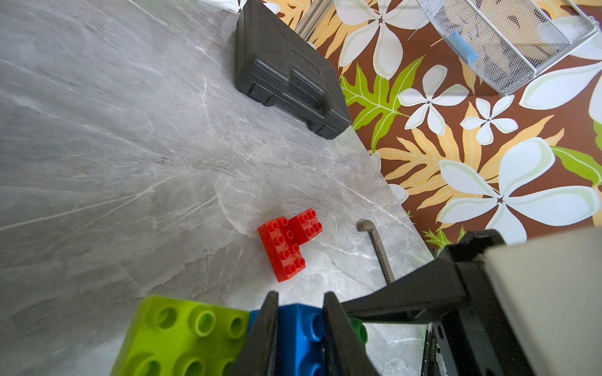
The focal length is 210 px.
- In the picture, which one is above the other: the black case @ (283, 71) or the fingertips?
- The black case @ (283, 71) appears above the fingertips in the picture.
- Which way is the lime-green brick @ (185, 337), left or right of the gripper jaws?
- Left for the lime-green brick @ (185, 337).
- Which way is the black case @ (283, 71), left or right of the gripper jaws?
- Left for the black case @ (283, 71).
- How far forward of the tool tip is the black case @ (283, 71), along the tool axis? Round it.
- Around 31 cm to go.
